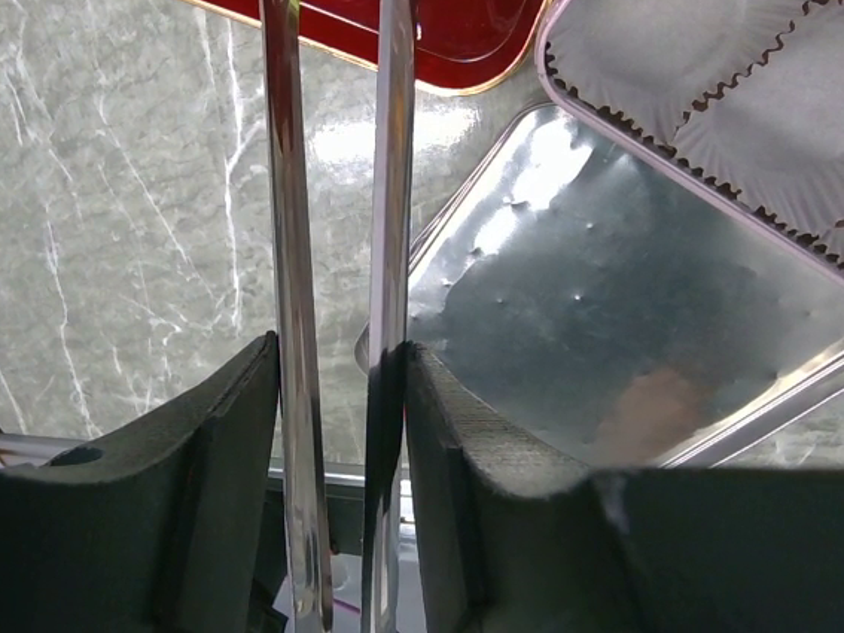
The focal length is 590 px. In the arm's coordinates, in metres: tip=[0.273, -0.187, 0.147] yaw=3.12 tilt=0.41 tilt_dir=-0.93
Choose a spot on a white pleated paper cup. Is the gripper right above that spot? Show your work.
White pleated paper cup: at (686, 3)
Spot straight below the gripper: (436, 165)
Gap right in the picture ≈ 0.082 m
Gap up in the picture ≈ 0.071 m
Picture right, in the arm's axes = (cos(yaw), sin(yaw)) = (cos(3.12), sin(3.12)) = (-1.000, 0.022)
Picture up, in the arm's axes = (-sin(yaw), cos(yaw)) = (-0.022, -1.000)
Move = gap right * picture right + gap up * picture up = 0.082 * (-1.000, 0.022) + 0.071 * (-0.022, -1.000) = (-0.084, -0.069) m
Goal = tip + move = (0.273, -0.187) + (-0.084, -0.069) = (0.189, -0.256) m
Distance to move = sqrt((-0.084)^2 + (-0.069)^2) = 0.109 m
Lined up (within 0.02 m)? 0.109 >= 0.02, so no
